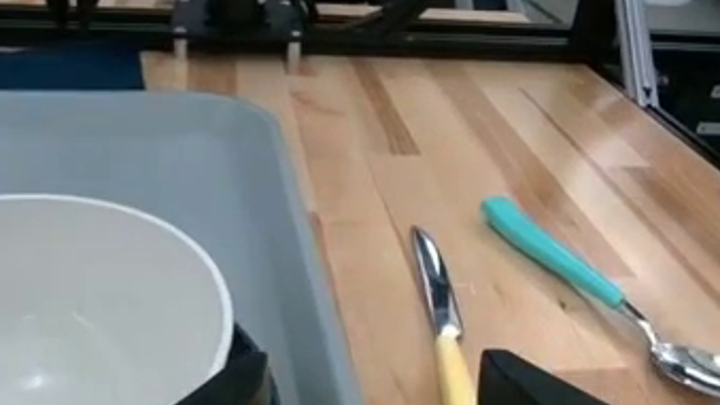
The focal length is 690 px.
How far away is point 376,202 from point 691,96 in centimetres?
49.2

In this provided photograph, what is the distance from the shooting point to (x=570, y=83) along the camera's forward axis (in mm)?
690

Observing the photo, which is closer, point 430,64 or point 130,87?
point 130,87

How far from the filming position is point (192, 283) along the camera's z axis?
9.38 inches

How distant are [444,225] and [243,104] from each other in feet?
0.582

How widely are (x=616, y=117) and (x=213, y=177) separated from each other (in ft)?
1.203

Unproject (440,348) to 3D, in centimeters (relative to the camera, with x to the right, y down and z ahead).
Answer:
(3.7, 6.9, 32.1)

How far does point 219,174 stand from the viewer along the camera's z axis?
0.458 m

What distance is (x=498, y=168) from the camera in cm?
51.0

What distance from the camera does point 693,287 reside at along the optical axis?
403 millimetres

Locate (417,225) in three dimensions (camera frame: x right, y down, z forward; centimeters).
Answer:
(3.5, 1.5, 42.9)

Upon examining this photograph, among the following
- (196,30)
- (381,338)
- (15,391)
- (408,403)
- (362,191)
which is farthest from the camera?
(196,30)

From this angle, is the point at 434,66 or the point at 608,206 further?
the point at 434,66

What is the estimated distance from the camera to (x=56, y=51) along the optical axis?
24.69 inches

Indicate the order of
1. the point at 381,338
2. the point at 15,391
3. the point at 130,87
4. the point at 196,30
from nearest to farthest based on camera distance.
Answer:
1. the point at 15,391
2. the point at 381,338
3. the point at 130,87
4. the point at 196,30

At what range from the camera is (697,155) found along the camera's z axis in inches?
22.42

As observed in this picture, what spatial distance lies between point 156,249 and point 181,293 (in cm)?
2.2

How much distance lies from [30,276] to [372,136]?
1.054ft

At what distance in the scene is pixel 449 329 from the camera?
13.21 inches

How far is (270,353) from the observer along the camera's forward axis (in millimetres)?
314

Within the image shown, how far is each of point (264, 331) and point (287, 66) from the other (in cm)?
37.5

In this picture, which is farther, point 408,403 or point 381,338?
point 381,338

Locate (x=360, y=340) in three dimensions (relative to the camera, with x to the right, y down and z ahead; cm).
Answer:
(0.0, 6.7, 33.2)
